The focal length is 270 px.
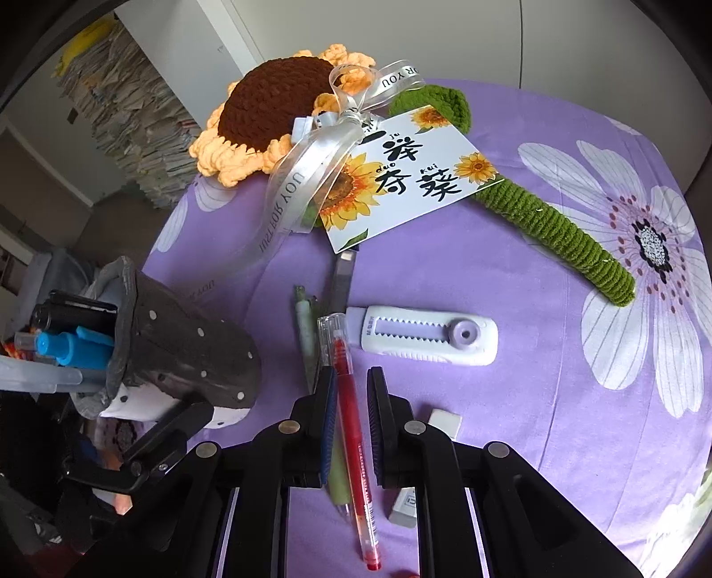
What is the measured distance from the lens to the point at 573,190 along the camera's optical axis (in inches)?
5.80

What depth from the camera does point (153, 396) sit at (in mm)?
83

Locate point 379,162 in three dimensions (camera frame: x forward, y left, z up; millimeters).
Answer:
(158, -16, 90)

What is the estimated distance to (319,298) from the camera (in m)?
0.17

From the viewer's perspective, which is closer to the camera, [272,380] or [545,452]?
[545,452]

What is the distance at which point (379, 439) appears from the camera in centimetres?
7.7

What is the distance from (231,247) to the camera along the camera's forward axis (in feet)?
0.68

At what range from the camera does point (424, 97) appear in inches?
6.91

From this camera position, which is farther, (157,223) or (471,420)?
(157,223)

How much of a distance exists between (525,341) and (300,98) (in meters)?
0.24

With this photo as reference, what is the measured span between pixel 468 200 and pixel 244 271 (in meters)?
0.17

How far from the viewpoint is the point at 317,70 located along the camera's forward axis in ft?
0.59

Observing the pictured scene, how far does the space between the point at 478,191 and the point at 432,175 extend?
2.9cm

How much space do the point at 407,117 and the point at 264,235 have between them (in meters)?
0.14

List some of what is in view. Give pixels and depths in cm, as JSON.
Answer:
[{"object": "knitted sunflower", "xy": [267, 107], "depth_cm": 17.8}, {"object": "slim red pen", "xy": [354, 445], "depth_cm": 11.8}]

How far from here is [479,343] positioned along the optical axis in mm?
118

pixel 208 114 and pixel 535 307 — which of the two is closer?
pixel 535 307

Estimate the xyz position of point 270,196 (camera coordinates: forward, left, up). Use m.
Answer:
(0.155, 0.051, 0.066)
